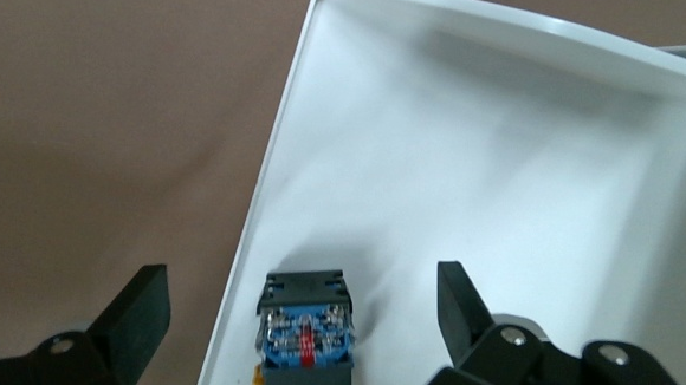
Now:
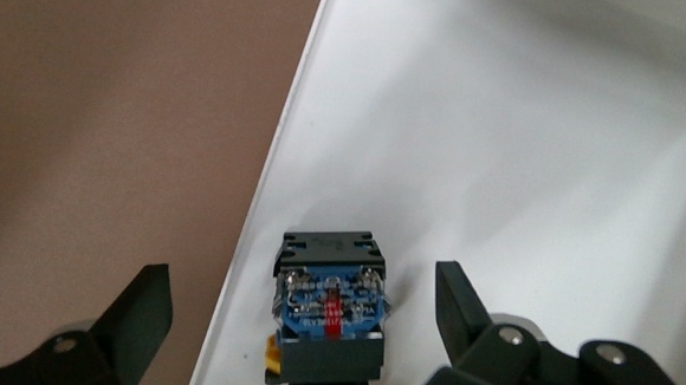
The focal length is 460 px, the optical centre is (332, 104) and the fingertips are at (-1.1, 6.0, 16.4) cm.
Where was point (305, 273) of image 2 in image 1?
[282, 313]
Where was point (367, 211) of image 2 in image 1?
[337, 252]
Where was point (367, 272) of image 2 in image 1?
[334, 309]
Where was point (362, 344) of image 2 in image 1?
[332, 371]
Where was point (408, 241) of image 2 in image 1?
[374, 277]
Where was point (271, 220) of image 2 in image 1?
[256, 260]
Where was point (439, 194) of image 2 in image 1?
[401, 234]
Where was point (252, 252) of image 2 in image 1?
[241, 287]
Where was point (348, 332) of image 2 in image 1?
[320, 361]
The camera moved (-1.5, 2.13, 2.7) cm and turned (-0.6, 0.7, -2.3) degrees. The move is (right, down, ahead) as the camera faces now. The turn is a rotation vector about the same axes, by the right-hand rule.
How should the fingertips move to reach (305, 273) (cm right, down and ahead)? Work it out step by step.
In image 1: (282, 313)
Lens distortion: small
Without the rotation = (282, 313) rotated by (0.6, -0.7, 2.3) degrees = (268, 305)
Shift in x = 268 - 305 = -37 px
Pixels from centre = 268 - 332 = -64 px
Depth = (focal length * move right - pixels from centre * move ahead) / shift = (460 * (-1.5) - (-64) * 2.7) / (-37) = (-690 - (-172.8)) / (-37) = -517.2 / (-37) = 14.0 cm
Right of the camera = (x - centre x) * depth / focal length = (305 - 332) * 14.0 / 460 = -0.8 cm
Down from the camera = (y - centre y) * depth / focal length = (273 - 104) * 14.0 / 460 = 5.1 cm
From the fingertips = (right, down, depth) - fingertips = (-0.8, 5.1, 14.0) - (-1.1, 6.0, 16.4) = (0.3, -0.9, -2.4) cm
If I closed now, would that point be between the fingertips? maybe
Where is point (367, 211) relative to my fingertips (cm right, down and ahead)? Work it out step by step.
In image 1: (337, 252)
Lens distortion: small
Without the rotation = (337, 252) rotated by (0.6, -0.7, 2.3) degrees = (326, 247)
Shift in x = 326 - 367 = -41 px
Pixels from centre = 326 - 332 = -6 px
Depth = (focal length * move right - pixels from centre * move ahead) / shift = (460 * (-1.5) - (-6) * 2.7) / (-41) = (-690 - (-16.2)) / (-41) = -673.8 / (-41) = 16.4 cm
Right of the camera = (x - centre x) * depth / focal length = (367 - 332) * 16.4 / 460 = 1.2 cm
Down from the camera = (y - centre y) * depth / focal length = (211 - 104) * 16.4 / 460 = 3.8 cm
From the fingertips = (right, down, depth) - fingertips = (1.2, 3.8, 16.4) - (-1.1, 6.0, 16.4) = (2.3, -2.2, 0.0) cm
If I closed now, would that point be between the fingertips? no
